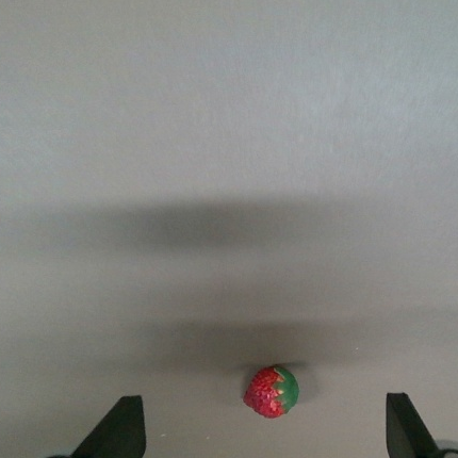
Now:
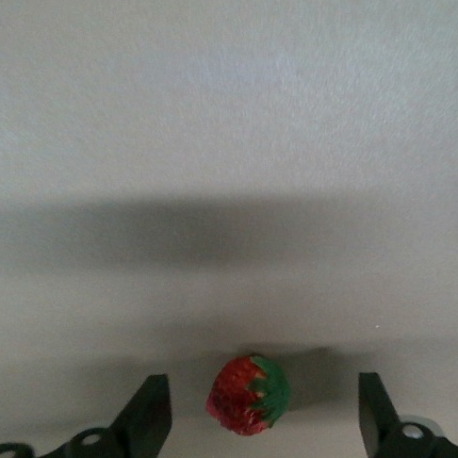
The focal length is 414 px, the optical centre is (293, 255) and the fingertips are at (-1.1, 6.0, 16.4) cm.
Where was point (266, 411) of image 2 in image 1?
[284, 402]
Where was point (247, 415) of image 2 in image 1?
[271, 405]
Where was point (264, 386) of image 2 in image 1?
[283, 386]
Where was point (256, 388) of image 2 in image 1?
[277, 387]
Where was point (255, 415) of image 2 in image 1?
[277, 405]
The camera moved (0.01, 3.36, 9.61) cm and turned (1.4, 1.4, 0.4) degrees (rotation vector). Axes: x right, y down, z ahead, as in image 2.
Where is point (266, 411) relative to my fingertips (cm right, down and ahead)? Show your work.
In image 1: (284, 402)
Lens distortion: small, but the point shifts too little to triangulate reliably
Estimated depth ≈ 15.8 cm
Right of the camera = (x - centre x) · depth / focal length = (266 - 293) · 15.8 / 414 = -1.0 cm
Down from the camera = (y - centre y) · depth / focal length = (411 - 255) · 15.8 / 414 = 6.0 cm
From the fingertips = (right, down, depth) - fingertips = (-1.0, 6.0, 15.8) - (-1.1, 6.0, 16.4) = (0.1, 0.0, -0.6) cm
Would the fingertips close on that exact spot? yes
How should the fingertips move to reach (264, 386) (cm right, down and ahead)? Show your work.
In image 1: (283, 386)
Lens distortion: small, but the point shifts too little to triangulate reliably
Estimated depth ≈ 15.9 cm
Right of the camera = (x - centre x) · depth / focal length = (264 - 293) · 15.9 / 414 = -1.1 cm
Down from the camera = (y - centre y) · depth / focal length = (386 - 255) · 15.9 / 414 = 5.0 cm
From the fingertips = (right, down, depth) - fingertips = (-1.1, 5.0, 15.9) - (-1.1, 6.0, 16.4) = (0.0, -1.0, -0.5) cm
Would the fingertips close on that exact spot? yes
